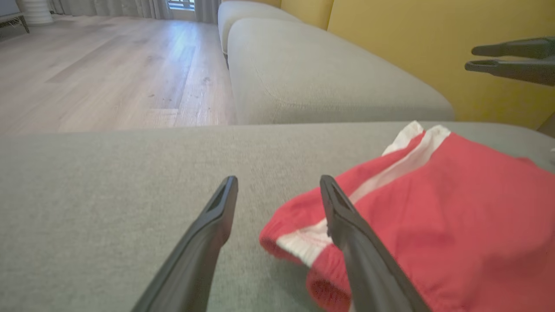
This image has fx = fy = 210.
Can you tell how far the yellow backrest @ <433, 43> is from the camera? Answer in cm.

66.8 cm.

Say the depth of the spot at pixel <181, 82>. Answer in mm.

1245 mm.

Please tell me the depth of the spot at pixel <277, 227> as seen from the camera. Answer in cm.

11.5 cm.

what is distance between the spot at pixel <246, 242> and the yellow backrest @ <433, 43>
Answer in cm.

87.2 cm.

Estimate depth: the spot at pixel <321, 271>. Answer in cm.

9.5 cm.

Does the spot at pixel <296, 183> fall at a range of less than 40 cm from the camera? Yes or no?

Yes.

